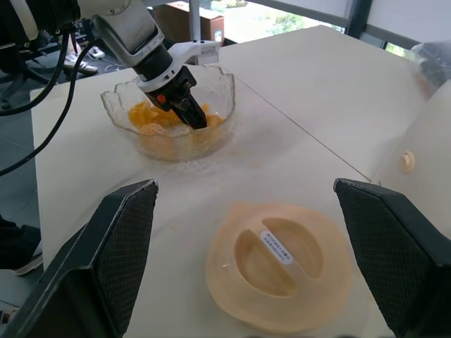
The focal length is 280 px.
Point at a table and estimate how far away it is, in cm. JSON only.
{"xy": [296, 134], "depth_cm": 43.2}
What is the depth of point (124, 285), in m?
0.069
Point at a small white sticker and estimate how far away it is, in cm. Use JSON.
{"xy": [275, 246], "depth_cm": 26.0}
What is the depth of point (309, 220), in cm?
28.5
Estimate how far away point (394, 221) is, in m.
0.067
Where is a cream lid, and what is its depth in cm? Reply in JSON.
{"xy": [280, 264], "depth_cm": 25.1}
